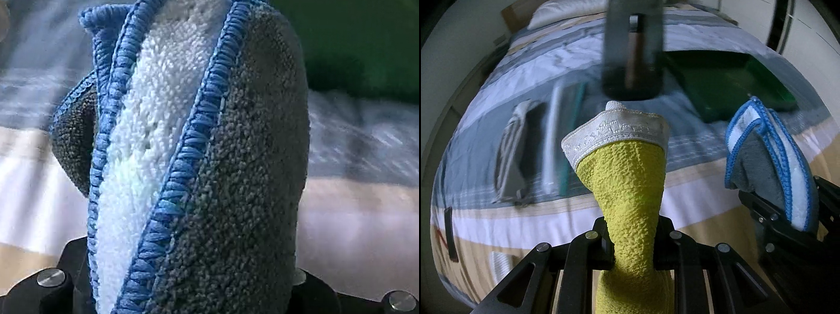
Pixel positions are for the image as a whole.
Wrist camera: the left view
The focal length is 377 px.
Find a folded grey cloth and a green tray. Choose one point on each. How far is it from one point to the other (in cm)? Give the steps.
Folded grey cloth: pixel (213, 183), depth ~ 6.8 cm
Green tray: pixel (404, 26), depth ~ 30.0 cm
Offset in the image plane ~ 23.2 cm
Depth offset = 30.0 - 6.8 = 23.2 cm
Distance = sqrt(offset in the image plane**2 + depth offset**2) = sqrt(23.2**2 + 23.2**2) = 32.8 cm
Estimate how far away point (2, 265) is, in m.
0.186
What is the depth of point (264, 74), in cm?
8.1
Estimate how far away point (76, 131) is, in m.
0.112
